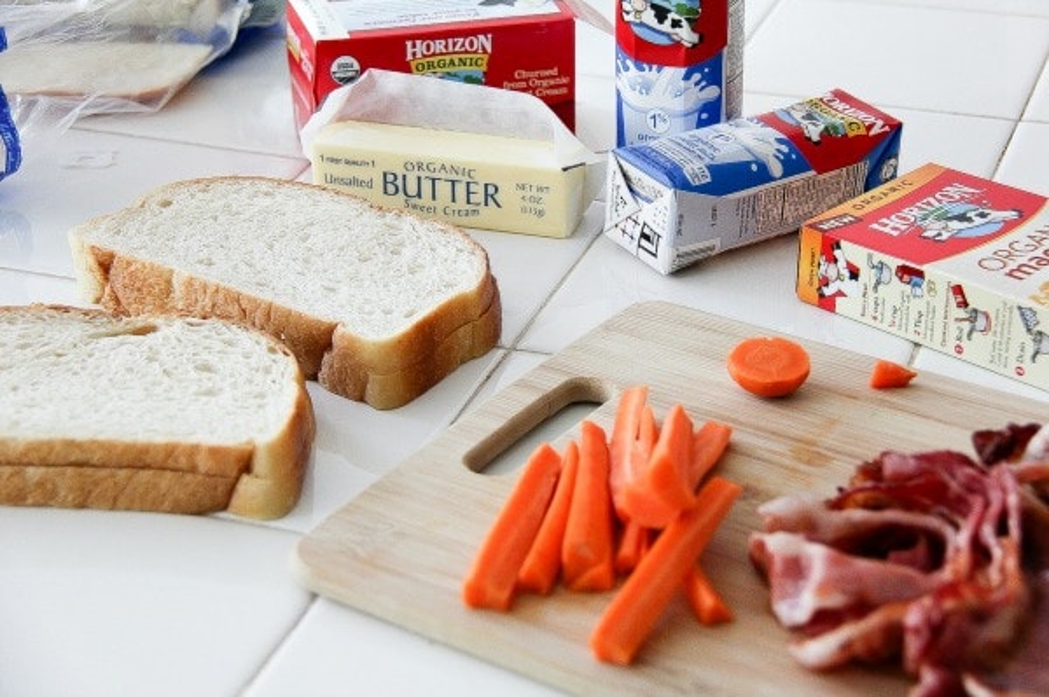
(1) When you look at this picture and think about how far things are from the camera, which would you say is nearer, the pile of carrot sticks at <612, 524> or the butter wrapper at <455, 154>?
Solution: Going with the pile of carrot sticks.
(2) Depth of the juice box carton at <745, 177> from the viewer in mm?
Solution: Roughly 817 millimeters.
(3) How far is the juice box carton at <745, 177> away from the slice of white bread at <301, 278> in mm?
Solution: Roughly 156 millimeters in a straight line.
